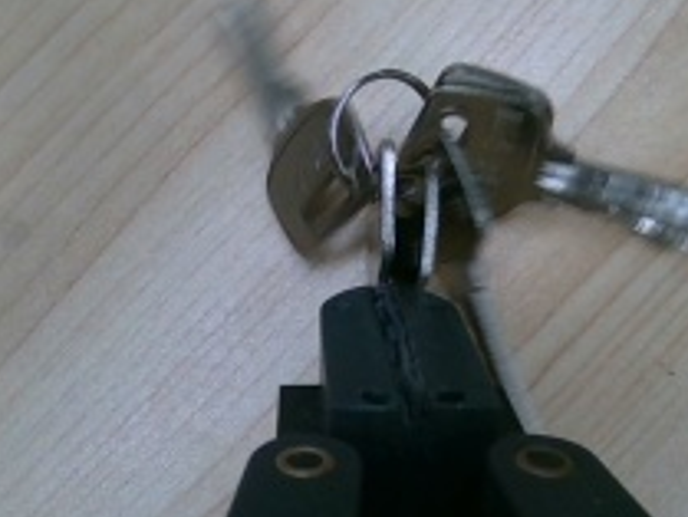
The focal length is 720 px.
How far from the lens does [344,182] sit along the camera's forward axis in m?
0.100

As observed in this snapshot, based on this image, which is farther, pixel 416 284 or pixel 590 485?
pixel 416 284

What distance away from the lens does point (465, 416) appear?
77 mm

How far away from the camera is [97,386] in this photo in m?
0.120

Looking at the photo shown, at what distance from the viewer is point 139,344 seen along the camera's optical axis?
12.1 cm

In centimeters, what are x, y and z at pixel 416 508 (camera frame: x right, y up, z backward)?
(0.8, -2.8, -7.8)

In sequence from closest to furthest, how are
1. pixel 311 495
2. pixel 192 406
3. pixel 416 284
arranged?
pixel 311 495
pixel 416 284
pixel 192 406

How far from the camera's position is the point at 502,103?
0.095 metres

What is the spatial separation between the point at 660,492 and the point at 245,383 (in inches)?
2.72

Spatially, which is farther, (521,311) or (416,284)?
(521,311)

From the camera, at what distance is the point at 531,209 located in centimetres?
12.4

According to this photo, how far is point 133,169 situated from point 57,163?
0.014m

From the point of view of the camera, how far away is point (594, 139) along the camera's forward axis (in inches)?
4.95

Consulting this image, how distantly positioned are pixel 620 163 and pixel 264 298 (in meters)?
0.065

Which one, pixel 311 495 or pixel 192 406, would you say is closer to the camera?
pixel 311 495

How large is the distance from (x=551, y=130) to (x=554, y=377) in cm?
4.1

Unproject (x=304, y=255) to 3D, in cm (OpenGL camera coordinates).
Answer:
(-0.7, 0.0, -12.3)

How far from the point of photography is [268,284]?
4.82 inches

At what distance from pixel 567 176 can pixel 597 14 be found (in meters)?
0.031

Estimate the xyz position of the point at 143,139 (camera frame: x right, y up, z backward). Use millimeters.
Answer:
(-36, 21, -128)

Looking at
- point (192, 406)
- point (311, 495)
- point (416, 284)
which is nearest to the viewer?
point (311, 495)

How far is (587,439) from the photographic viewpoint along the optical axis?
0.379ft
